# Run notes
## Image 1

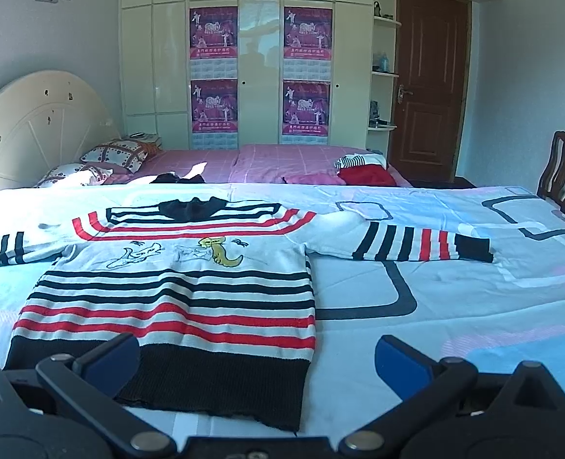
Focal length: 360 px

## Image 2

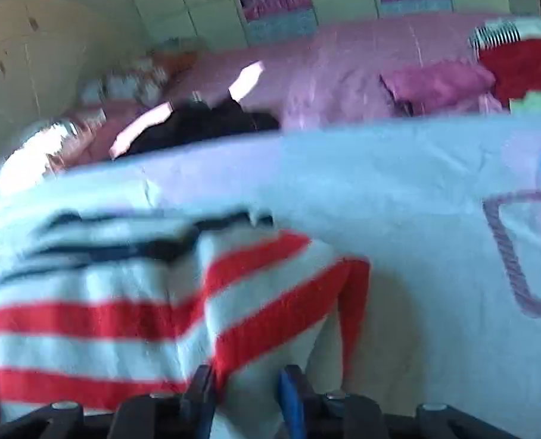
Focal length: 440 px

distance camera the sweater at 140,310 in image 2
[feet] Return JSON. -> {"result_ft": 0.6}
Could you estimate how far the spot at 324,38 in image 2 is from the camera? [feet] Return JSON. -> {"result_ft": 5.3}
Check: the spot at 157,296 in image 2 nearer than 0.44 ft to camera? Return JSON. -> {"result": false}
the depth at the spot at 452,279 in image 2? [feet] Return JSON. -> {"result_ft": 0.7}
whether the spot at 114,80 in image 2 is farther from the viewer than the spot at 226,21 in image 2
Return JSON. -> {"result": false}
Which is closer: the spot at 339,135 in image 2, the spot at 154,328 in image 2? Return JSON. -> {"result": "spot at 154,328 in image 2"}
